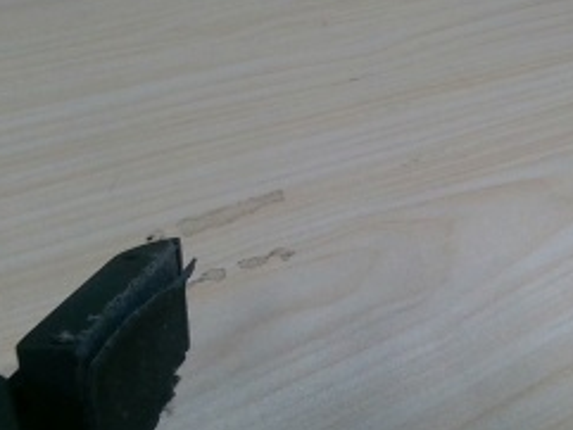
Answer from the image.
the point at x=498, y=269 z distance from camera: 0.17 meters
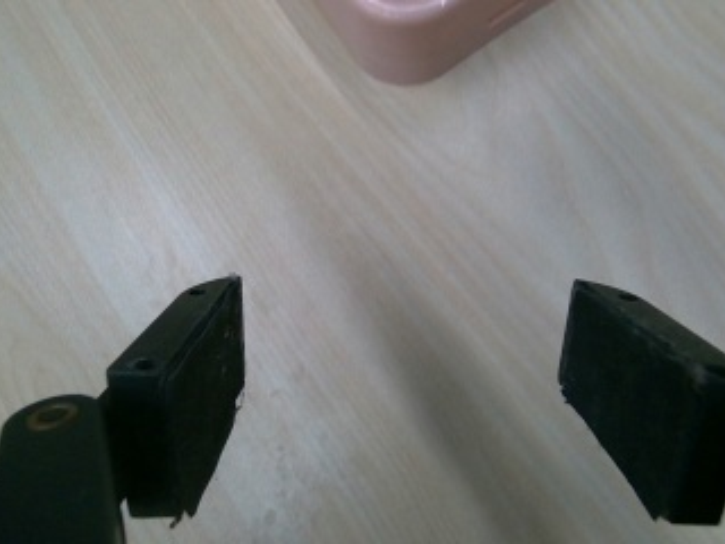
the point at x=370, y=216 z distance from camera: 0.16 meters
